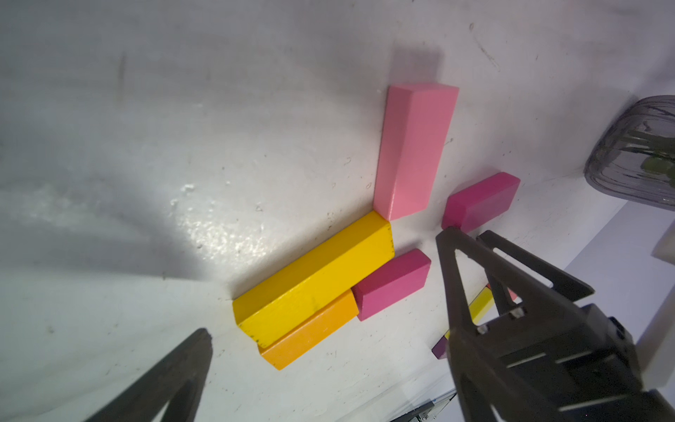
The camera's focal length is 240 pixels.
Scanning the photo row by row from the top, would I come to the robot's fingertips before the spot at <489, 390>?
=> yes
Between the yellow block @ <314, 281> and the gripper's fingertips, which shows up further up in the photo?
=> the yellow block @ <314, 281>
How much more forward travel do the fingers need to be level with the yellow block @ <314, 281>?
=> 29 mm
